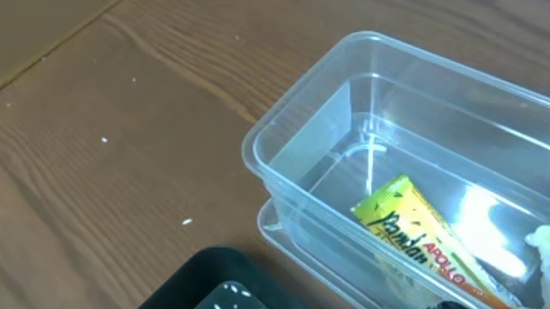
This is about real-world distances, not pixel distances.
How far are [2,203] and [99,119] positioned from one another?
122 millimetres

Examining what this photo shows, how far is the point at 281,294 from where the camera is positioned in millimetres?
337

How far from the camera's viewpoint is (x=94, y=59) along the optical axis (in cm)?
53.7

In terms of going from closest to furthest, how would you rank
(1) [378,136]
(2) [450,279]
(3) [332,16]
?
(2) [450,279], (1) [378,136], (3) [332,16]

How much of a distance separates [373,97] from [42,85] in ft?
1.17

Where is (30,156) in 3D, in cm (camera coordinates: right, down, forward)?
(-24.1, 0.1, 46.4)

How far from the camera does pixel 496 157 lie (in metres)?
0.36

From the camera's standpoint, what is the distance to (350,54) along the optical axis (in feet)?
1.15

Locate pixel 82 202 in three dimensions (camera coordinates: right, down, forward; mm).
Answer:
(-171, 42, 425)

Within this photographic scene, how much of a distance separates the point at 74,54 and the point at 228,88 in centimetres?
19.9

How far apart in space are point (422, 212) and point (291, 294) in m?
0.10

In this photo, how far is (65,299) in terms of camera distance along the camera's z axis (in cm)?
37.3

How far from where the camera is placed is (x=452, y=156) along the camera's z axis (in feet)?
1.28

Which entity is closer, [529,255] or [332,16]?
[529,255]

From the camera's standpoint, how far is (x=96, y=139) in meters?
0.47

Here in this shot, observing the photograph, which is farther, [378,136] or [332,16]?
[332,16]

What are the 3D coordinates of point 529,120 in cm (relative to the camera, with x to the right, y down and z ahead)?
(14.9, -2.0, 32.0)

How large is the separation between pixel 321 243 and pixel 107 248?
181 mm

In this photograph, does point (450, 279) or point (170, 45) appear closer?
point (450, 279)

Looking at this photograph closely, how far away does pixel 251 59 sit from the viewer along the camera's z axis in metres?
0.50

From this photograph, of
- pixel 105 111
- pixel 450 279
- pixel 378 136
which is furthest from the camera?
pixel 105 111

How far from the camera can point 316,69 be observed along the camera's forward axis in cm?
33.1

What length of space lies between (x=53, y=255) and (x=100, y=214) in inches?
2.05
